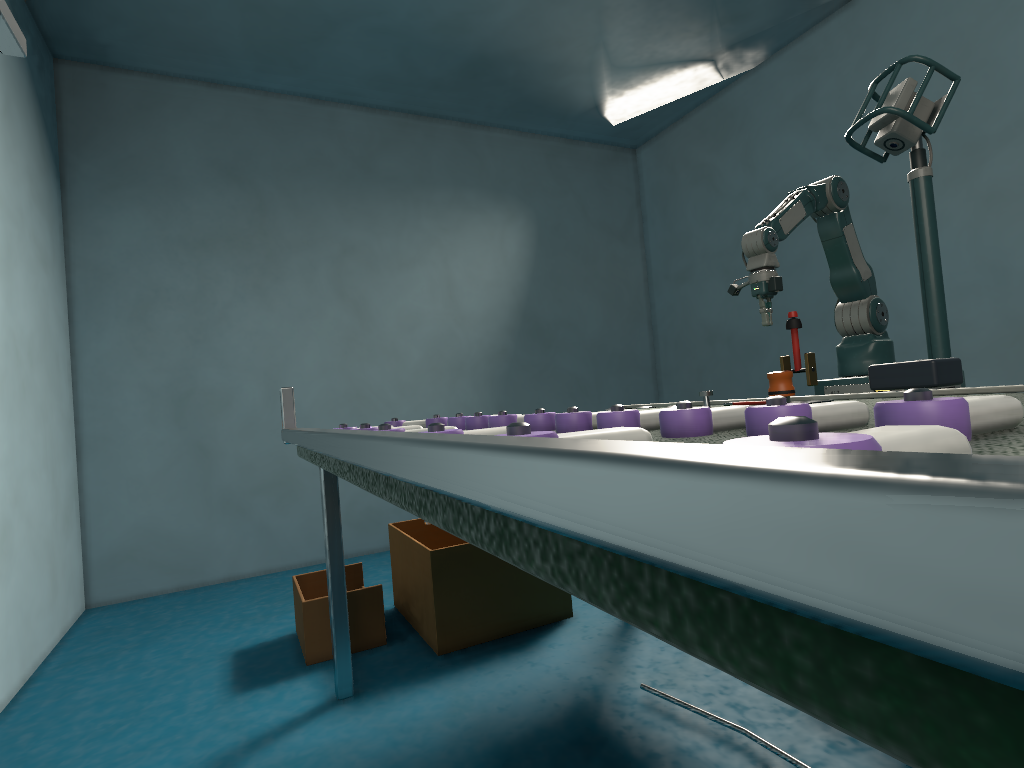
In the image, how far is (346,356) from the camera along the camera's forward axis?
3416 mm

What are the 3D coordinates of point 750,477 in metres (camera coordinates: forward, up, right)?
(0.155, -0.026, 0.066)

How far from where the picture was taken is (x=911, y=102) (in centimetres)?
152.6

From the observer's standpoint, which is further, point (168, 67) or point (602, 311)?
point (602, 311)

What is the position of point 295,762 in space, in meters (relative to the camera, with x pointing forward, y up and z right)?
(1.394, -0.942, -0.539)

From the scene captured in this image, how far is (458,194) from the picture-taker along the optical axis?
3816mm

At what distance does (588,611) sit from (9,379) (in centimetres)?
231.9

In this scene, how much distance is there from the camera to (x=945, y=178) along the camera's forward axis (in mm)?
2611

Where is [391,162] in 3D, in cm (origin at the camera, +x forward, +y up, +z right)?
(362.2, 143.2, -77.9)

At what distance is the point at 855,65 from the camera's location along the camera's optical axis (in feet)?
9.66

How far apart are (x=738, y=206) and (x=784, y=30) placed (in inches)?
38.40

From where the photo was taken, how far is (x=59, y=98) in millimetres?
2868

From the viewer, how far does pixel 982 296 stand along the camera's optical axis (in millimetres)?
2511

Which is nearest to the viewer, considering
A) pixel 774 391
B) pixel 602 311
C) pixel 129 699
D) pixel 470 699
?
pixel 774 391

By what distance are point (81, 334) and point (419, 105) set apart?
7.687ft

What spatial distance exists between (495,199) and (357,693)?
318.0 centimetres

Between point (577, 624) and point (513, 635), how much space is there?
0.804ft

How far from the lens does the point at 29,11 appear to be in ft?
8.34

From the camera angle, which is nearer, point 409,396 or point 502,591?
point 502,591

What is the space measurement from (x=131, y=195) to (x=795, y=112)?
12.247ft

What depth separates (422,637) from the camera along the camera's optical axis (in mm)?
2080

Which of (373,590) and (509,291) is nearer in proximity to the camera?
(373,590)

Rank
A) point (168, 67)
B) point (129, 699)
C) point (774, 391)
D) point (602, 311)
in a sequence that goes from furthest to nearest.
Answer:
1. point (602, 311)
2. point (168, 67)
3. point (129, 699)
4. point (774, 391)
